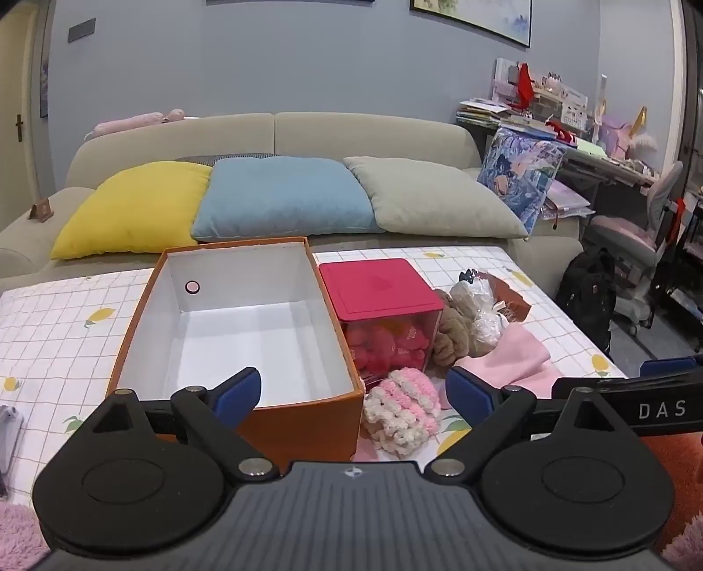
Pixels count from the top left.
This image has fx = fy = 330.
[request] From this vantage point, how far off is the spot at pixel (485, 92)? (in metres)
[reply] about 1.463 metres
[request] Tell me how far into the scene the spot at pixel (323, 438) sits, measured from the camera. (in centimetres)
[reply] about 25.9 centimetres
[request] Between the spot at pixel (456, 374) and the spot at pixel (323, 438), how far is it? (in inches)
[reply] about 6.8 inches
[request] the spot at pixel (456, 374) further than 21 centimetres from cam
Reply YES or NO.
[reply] NO
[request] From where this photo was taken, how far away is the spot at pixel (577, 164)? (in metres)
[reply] about 1.156 metres
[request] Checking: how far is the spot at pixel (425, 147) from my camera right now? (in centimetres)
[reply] about 137.6 centimetres
